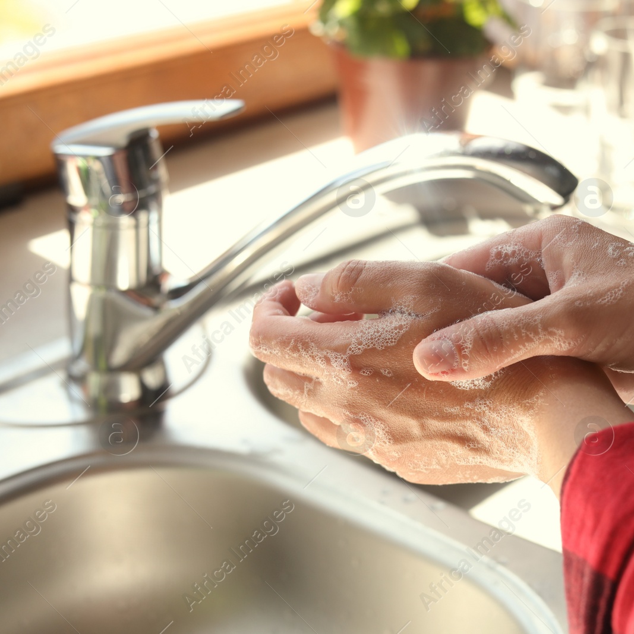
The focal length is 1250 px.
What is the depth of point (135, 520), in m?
0.574
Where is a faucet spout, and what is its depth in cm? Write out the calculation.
Position in the image: (371, 175)
Opposite edges: (74, 342), (523, 144)
Span in pixels = √((523 - 74)² + (342 - 144)²) = 491 px
Actual span ≈ 22.0 cm
Depth = focal length × actual span / span in pixels = 1250 × 22.0 / 491 = 56.0 cm
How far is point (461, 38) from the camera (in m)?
0.769
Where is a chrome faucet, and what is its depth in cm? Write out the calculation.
Position in the image: (132, 233)
Opposite edges: (71, 278), (543, 153)
Span in pixels = √((543 - 71)² + (278 - 153)²) = 488 px
Actual span ≈ 21.8 cm
Depth = focal length × actual span / span in pixels = 1250 × 21.8 / 488 = 55.8 cm
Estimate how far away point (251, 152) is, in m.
0.832
